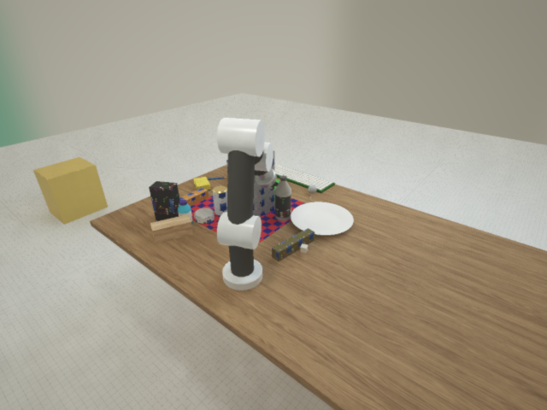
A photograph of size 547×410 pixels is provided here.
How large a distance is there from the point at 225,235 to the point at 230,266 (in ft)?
0.58

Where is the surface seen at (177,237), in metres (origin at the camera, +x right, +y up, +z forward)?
(-0.389, -0.130, 1.328)

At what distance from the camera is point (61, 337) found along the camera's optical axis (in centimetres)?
174.6

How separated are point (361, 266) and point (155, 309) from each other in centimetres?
130.1

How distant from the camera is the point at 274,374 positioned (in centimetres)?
155.9

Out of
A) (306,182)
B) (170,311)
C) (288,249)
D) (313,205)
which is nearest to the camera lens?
(288,249)

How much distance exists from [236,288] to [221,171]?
0.98 meters

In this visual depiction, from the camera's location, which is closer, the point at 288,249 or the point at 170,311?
the point at 288,249

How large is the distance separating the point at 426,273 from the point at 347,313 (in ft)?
1.16

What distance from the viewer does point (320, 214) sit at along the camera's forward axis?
58.05 inches

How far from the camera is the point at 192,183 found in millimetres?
1774

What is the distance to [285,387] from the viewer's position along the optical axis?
1.50 metres

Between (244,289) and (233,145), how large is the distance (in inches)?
18.46

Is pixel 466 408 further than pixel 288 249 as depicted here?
No

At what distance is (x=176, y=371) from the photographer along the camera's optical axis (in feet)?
5.17

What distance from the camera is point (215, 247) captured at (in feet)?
4.19

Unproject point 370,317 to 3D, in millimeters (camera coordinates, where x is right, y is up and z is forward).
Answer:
(288, -333, 975)

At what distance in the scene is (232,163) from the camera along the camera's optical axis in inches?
37.08

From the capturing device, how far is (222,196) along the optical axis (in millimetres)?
1427

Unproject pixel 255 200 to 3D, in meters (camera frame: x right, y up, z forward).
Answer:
(-0.079, 0.020, 1.405)

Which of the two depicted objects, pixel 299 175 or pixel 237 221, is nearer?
pixel 237 221

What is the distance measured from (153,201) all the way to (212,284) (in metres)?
0.51

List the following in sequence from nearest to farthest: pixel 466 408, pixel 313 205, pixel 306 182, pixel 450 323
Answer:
1. pixel 466 408
2. pixel 450 323
3. pixel 313 205
4. pixel 306 182
